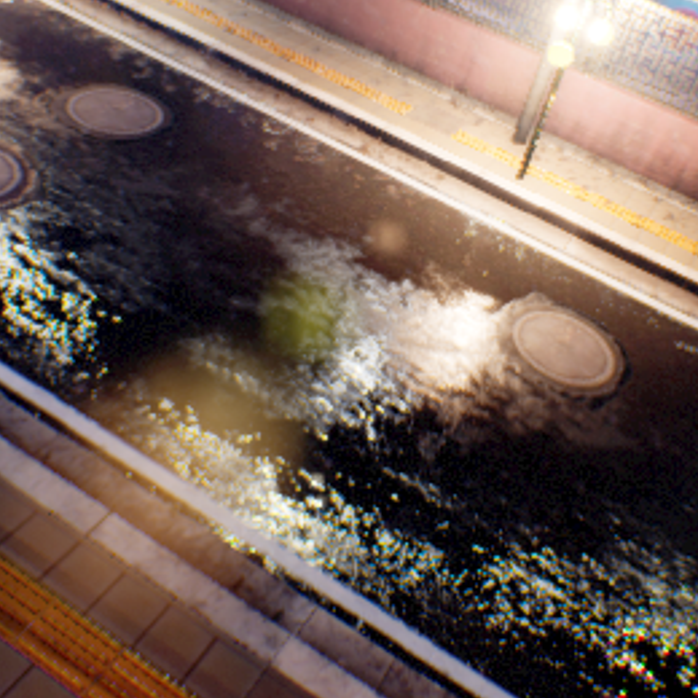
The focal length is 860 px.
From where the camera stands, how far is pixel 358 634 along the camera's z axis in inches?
233

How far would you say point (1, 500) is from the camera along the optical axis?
19.2 feet

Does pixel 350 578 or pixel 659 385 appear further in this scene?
pixel 659 385

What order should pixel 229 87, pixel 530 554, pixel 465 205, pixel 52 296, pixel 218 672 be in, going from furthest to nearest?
pixel 229 87, pixel 465 205, pixel 52 296, pixel 530 554, pixel 218 672

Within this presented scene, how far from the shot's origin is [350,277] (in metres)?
8.60

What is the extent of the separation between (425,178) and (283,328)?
351 centimetres

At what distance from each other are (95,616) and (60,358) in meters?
2.32

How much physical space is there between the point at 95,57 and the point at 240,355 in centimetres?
552

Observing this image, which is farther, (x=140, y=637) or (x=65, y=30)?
(x=65, y=30)

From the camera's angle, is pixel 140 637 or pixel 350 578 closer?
pixel 140 637

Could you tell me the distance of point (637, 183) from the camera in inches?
438

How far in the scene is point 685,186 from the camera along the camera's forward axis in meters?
11.0

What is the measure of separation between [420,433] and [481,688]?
206 centimetres

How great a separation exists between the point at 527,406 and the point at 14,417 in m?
4.15

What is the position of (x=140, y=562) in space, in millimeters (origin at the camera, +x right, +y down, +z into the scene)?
(-1234, 1231, 5732)

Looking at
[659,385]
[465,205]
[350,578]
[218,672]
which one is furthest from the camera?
[465,205]

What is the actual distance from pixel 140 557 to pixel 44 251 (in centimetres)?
338

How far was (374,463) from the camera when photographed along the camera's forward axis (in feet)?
22.8

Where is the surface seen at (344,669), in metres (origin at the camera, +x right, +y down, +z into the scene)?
(0.01, 1.81, 5.51)

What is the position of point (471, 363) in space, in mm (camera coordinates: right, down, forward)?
(1160, 85, 8051)

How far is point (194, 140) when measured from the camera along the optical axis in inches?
388

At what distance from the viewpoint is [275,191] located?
372 inches

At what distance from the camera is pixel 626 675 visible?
6095 mm
